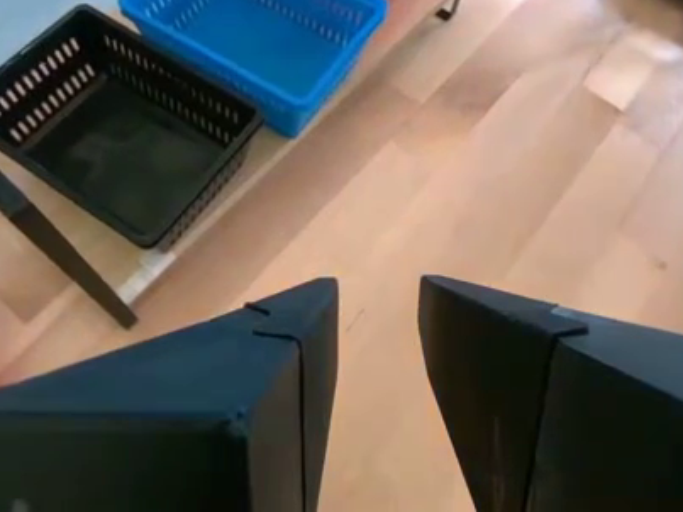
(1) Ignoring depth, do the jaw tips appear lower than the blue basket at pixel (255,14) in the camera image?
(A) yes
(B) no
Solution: A
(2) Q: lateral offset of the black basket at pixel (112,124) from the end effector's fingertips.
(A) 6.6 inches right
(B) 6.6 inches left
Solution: B
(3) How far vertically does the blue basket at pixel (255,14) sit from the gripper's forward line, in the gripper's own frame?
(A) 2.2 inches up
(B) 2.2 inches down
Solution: A
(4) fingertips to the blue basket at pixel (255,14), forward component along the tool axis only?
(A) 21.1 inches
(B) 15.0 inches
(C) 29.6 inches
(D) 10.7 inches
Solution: B
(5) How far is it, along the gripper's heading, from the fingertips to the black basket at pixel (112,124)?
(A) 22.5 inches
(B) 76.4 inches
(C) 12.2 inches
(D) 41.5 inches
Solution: C
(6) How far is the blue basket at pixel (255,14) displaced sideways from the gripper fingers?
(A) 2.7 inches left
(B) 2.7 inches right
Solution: A
